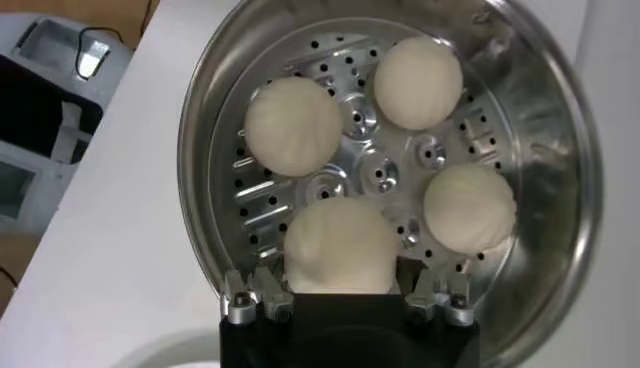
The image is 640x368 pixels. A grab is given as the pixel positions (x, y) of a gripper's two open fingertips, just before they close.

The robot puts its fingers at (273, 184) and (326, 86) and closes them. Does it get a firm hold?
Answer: Yes

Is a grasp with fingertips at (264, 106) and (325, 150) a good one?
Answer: No

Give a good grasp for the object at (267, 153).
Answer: [[253, 169], [331, 93]]

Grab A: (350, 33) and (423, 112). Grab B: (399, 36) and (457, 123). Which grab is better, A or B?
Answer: B

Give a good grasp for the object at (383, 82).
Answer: [[377, 49], [448, 128]]

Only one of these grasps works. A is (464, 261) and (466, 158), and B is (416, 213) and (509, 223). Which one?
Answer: A

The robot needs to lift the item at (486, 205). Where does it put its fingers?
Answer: [[452, 156], [479, 261]]

